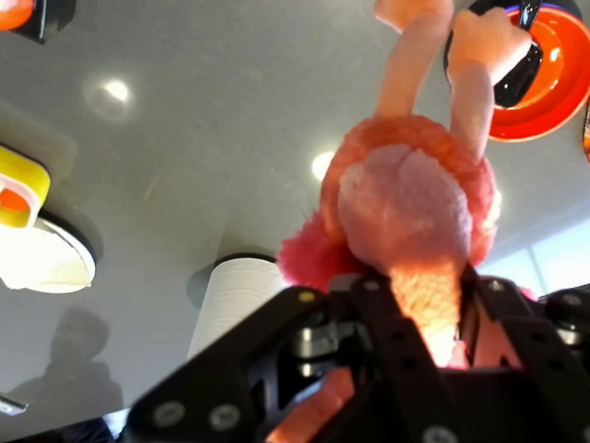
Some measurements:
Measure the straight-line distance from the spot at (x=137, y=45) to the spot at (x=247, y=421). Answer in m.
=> Straight line: 0.531 m.
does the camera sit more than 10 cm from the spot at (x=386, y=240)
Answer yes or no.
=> Yes.
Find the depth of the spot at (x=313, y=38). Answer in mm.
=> 500 mm or so.
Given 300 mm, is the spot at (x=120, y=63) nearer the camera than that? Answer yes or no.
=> No.
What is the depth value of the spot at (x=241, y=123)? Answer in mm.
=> 587 mm, roughly.
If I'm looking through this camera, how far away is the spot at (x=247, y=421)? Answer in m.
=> That's 0.085 m.
